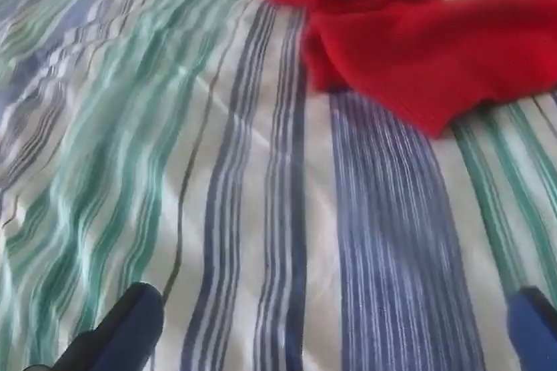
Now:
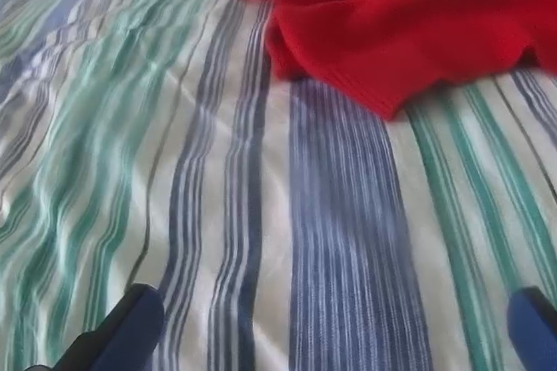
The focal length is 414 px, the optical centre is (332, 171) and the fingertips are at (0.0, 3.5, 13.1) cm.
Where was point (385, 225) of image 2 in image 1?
[438, 249]
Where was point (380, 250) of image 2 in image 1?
[434, 275]
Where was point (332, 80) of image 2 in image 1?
[375, 94]
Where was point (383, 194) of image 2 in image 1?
[434, 216]
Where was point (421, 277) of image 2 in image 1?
[476, 303]
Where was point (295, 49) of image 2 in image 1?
[336, 59]
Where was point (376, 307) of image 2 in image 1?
[432, 335]
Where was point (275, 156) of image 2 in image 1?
[318, 172]
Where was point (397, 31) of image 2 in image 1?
[439, 46]
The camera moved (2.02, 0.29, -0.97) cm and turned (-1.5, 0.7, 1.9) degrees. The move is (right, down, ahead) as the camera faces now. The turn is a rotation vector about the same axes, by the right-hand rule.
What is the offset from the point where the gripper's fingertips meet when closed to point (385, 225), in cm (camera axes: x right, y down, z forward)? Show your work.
In image 1: (438, 249)
Lens distortion: too large to triangulate
Depth ≈ 18.0 cm
Right of the camera = (x - centre x) · depth / focal length = (385 - 332) · 18.0 / 414 = 2.3 cm
Down from the camera = (y - centre y) · depth / focal length = (225 - 171) · 18.0 / 414 = 2.3 cm
From the fingertips = (right, down, depth) - fingertips = (2.3, 2.3, 18.0) - (0.0, 3.5, 13.1) = (2.3, -1.2, 4.9) cm
Would the fingertips close on that exact spot? no
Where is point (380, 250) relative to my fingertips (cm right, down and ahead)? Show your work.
In image 1: (434, 275)
Lens distortion: too large to triangulate
Depth ≈ 17.2 cm
Right of the camera = (x - centre x) · depth / focal length = (380 - 332) · 17.2 / 414 = 2.0 cm
Down from the camera = (y - centre y) · depth / focal length = (250 - 171) · 17.2 / 414 = 3.3 cm
From the fingertips = (right, down, depth) - fingertips = (2.0, 3.3, 17.2) - (0.0, 3.5, 13.1) = (2.0, -0.2, 4.1) cm
Would the fingertips close on that exact spot? no
